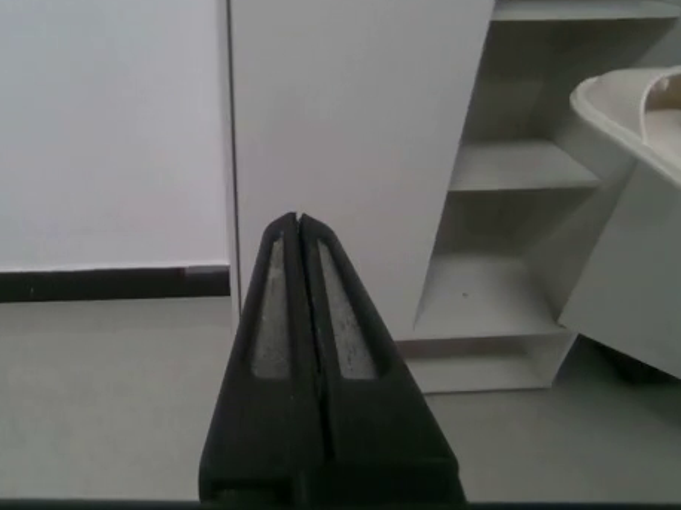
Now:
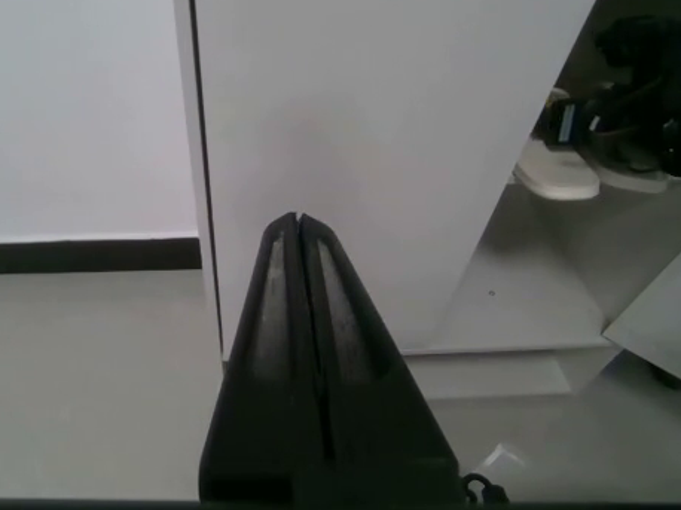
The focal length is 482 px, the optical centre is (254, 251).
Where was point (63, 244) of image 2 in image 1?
[104, 271]
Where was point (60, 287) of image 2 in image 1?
[99, 309]
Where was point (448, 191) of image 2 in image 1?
[409, 186]
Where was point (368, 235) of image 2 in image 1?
[355, 223]
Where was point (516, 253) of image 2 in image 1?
[479, 264]
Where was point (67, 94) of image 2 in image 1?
[122, 144]
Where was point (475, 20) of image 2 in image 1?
[411, 66]
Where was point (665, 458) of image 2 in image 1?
[624, 435]
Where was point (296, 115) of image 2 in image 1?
[302, 130]
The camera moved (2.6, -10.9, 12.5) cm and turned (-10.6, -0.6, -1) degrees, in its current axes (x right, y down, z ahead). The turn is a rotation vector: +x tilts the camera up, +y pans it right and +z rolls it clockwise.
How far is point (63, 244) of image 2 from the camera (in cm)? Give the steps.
In image 1: (104, 271)
Lens distortion: small
Without the rotation = (104, 271) rotated by (10.6, 0.6, 1) degrees = (109, 179)
Parallax in y = 179 − 244 = -65 px
Pixels from centre = 179 − 251 = -72 px
Depth = (focal length × move down − pixels from centre × move ahead) / parallax = (482 × (-10.9) − (-72) × 12.5) / (-65) = (-5253.8 − (-900)) / (-65) = -4353.8 / (-65) = 67.0 cm
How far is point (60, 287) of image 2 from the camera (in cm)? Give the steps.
In image 1: (99, 309)
Lens distortion: small
Without the rotation = (99, 309) rotated by (10.6, 0.6, 1) degrees = (105, 217)
Parallax in y = 217 − 287 = -70 px
Pixels from centre = 217 − 251 = -34 px
Depth = (focal length × move down − pixels from centre × move ahead) / parallax = (482 × (-10.9) − (-34) × 12.5) / (-70) = (-5253.8 − (-425)) / (-70) = -4828.8 / (-70) = 69.0 cm
